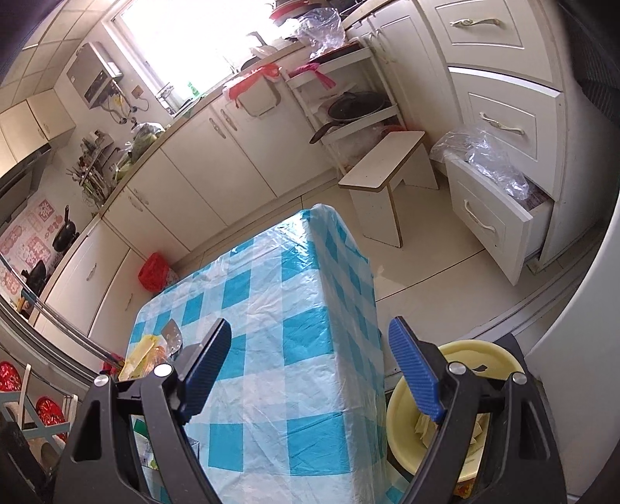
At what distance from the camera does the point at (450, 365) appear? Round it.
It's 7 centimeters away.
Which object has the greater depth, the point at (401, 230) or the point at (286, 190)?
the point at (286, 190)
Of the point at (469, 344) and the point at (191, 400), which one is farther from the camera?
The point at (469, 344), by depth.
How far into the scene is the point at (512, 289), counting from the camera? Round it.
Roughly 48 centimeters.
